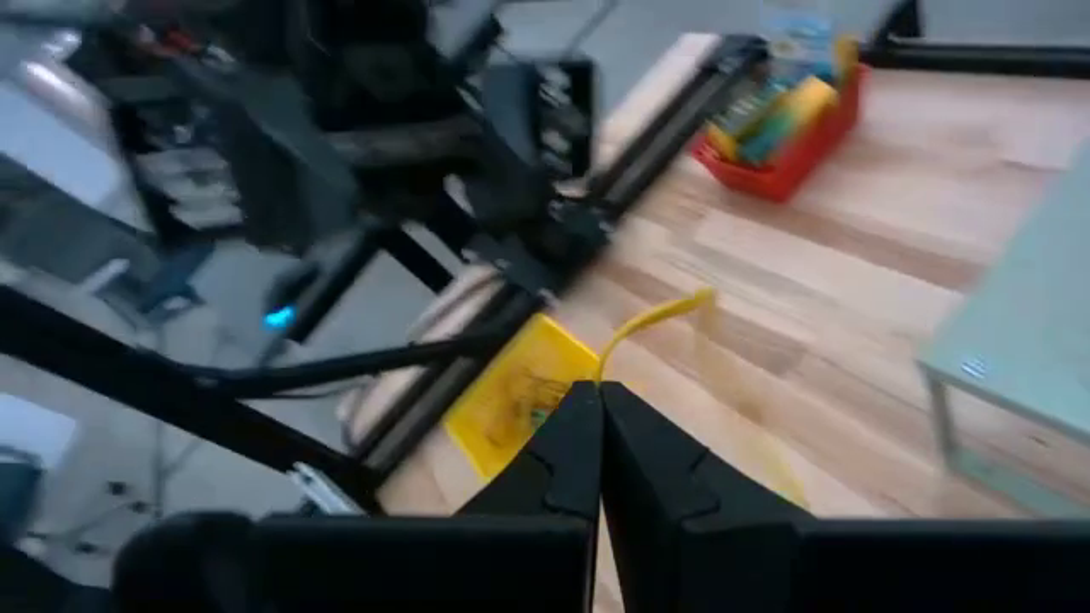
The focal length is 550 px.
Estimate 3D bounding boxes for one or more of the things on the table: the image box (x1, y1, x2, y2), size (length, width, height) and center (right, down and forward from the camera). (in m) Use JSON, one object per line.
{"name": "red plastic basket", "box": [693, 65, 870, 203], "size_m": [0.173, 0.076, 0.043], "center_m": [0.256, -0.154, 0.556]}

